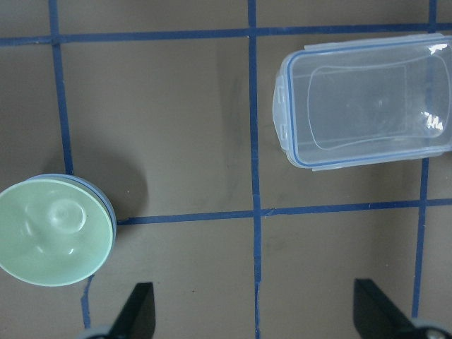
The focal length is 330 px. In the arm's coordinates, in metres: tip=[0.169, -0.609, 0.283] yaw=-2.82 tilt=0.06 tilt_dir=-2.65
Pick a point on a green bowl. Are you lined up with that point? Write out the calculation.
Green bowl: at (58, 226)
Spot straight below the gripper: (224, 190)
Error right in the image ≈ -0.217 m
Error up in the image ≈ -0.038 m
Image right, in the arm's axes = (cos(yaw), sin(yaw)) = (cos(-2.82), sin(-2.82)) = (-0.949, -0.316)
Image up, in the arm's axes = (-sin(yaw), cos(yaw)) = (0.316, -0.949)
Move = error right × image right + error up × image up = -0.217 × (-0.949, -0.316) + (-0.038) × (0.316, -0.949) = (0.194, 0.105) m
Goal = tip + move = (0.169, -0.609) + (0.194, 0.105) = (0.363, -0.504) m
Length of the move = √(0.194² + 0.105²) = 0.221 m
Lined up (within 0.02 m)? 0.221 ≥ 0.02, so no
